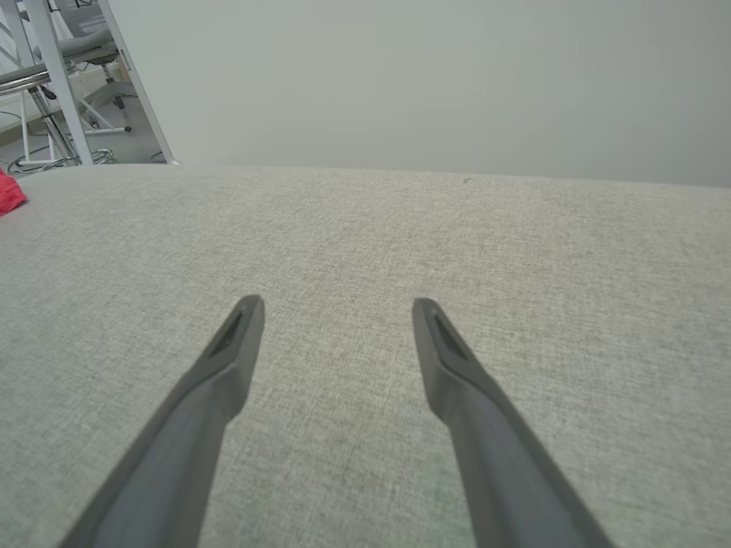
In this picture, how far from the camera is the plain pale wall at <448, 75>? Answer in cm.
Somewhere near 45 centimetres.
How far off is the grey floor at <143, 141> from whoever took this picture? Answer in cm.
It's about 182 centimetres away.
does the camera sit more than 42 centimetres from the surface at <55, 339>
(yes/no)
No.
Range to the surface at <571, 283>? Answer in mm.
175 millimetres.
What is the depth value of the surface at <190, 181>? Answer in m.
It's about 0.33 metres away.
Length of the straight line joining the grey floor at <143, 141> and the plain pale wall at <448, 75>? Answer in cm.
192 centimetres
